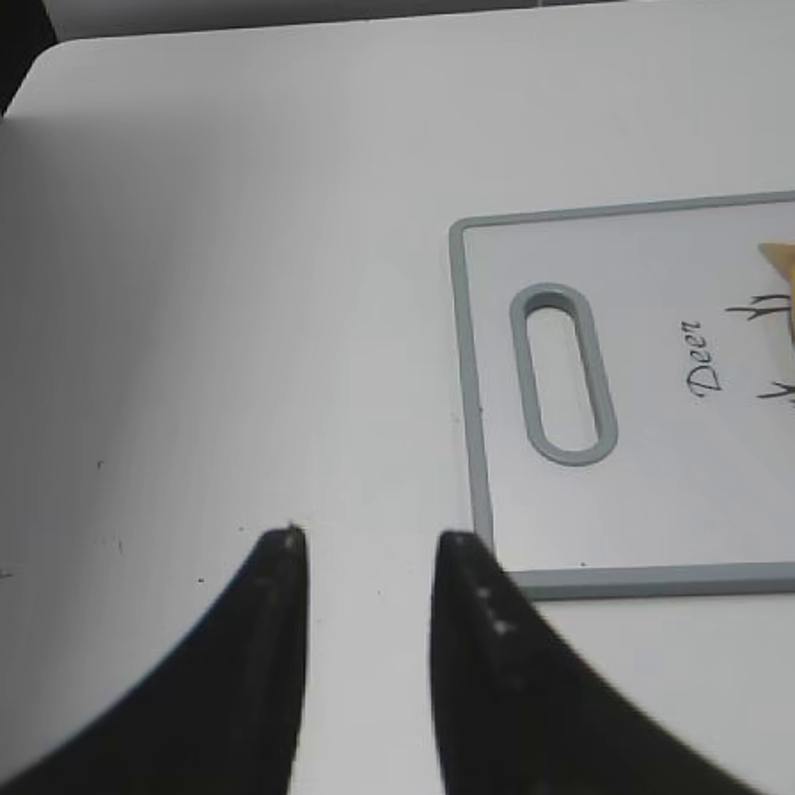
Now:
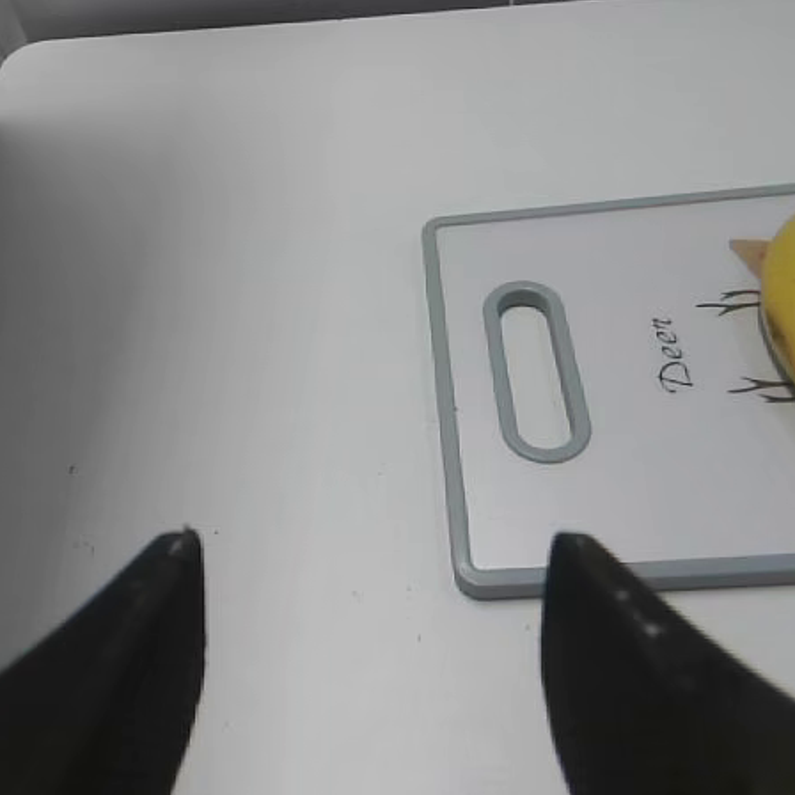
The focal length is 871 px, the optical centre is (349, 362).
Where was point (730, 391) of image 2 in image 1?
[759, 396]
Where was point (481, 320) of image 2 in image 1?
[508, 321]
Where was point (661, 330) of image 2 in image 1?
[689, 334]
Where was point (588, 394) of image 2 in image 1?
[615, 397]
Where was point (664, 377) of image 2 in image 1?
[692, 381]
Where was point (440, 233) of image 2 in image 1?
[467, 234]
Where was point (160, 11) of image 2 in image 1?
[189, 11]
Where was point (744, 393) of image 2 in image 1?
[773, 398]
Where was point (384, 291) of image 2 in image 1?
[410, 292]
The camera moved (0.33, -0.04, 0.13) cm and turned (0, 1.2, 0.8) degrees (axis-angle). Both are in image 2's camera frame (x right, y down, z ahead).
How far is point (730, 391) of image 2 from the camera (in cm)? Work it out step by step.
Same point in image 1: (759, 396)
Lens distortion: small
With the camera's turn undone = (759, 396) rotated by (0, -1.2, -0.8) degrees = (737, 390)
Shift in x = 737 − 730 = 7 px, too small to triangulate
Estimated depth ≈ 39.6 cm
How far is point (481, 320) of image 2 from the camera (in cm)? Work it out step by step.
Same point in image 1: (508, 321)
Lens distortion: small
With the camera's turn undone = (508, 321) rotated by (0, -1.2, -0.8) degrees = (489, 319)
Shift in x = 489 − 481 = 8 px, too small to triangulate
Estimated depth ≈ 43.8 cm
